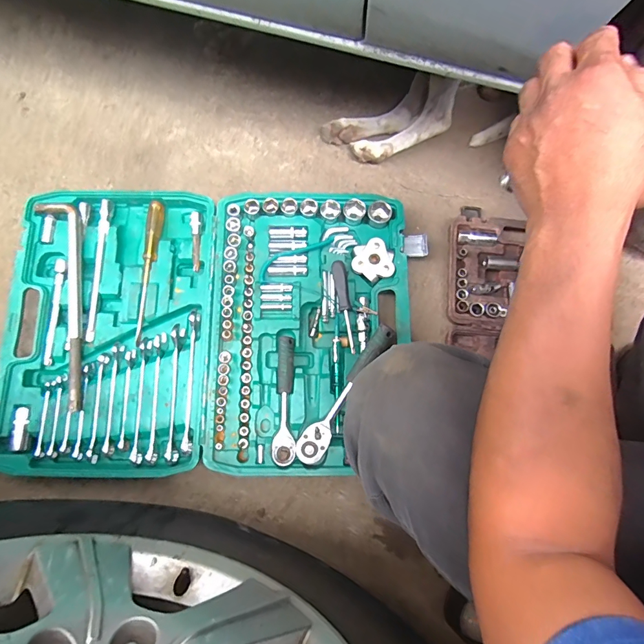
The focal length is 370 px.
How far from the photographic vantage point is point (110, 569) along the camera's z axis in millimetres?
392

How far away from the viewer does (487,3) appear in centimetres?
34.8

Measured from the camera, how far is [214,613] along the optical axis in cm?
37.4

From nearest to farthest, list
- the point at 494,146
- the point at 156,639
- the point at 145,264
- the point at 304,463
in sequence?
the point at 156,639 → the point at 304,463 → the point at 145,264 → the point at 494,146

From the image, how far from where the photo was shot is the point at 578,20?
342 millimetres

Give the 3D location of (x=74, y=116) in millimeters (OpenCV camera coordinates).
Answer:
(-480, -399, 719)

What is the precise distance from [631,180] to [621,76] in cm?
6.2

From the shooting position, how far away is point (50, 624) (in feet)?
1.007

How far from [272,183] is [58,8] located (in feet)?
2.007

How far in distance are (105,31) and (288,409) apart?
873 millimetres

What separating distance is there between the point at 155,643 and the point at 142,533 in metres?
0.176

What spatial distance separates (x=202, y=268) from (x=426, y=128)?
0.480 m

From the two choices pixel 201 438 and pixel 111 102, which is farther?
pixel 111 102

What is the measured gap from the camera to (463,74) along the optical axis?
0.460 metres

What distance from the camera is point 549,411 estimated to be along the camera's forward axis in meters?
0.226

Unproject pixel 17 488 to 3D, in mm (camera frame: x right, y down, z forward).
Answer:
(-484, 265, 590)

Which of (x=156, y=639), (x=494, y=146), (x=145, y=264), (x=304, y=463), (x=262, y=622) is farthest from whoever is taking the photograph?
(x=494, y=146)

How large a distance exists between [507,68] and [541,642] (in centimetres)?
52.0

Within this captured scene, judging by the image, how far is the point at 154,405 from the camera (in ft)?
1.921

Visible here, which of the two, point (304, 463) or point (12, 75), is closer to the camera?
point (304, 463)

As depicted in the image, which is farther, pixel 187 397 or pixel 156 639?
pixel 187 397

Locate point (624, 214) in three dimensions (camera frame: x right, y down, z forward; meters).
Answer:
(0.184, -0.065, 0.225)

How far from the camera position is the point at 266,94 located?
28.78 inches
